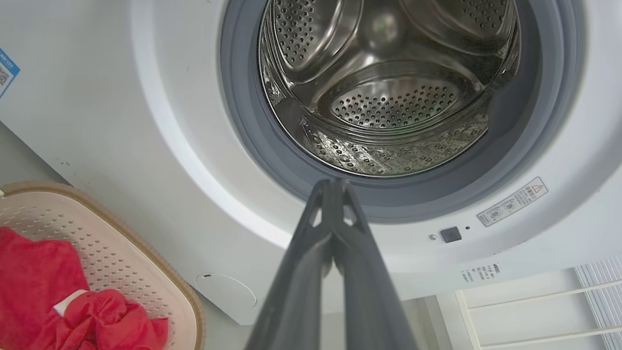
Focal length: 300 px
<question>closer to camera: the drum at (395, 100) or the surface at (612, 42)? Use a full sentence.</question>
<answer>Between the drum at (395, 100) and the surface at (612, 42), the one more in the foreground is the surface at (612, 42).</answer>
<question>Say the depth of the surface at (246, 103). Use a full sentence.</question>
<answer>The distance from the camera to the surface at (246, 103) is 0.337 m.</answer>
<question>What is the true 3D distance from the drum at (395, 100) to the surface at (246, 103)? Use a full sentence.</question>
<answer>The distance from the drum at (395, 100) to the surface at (246, 103) is 0.447 m.</answer>
<question>Which is farther out, the surface at (482, 270) or the surface at (430, 0)? Use a full sentence.</question>
<answer>Given the surface at (482, 270) and the surface at (430, 0), the farther one from the lens is the surface at (430, 0).</answer>
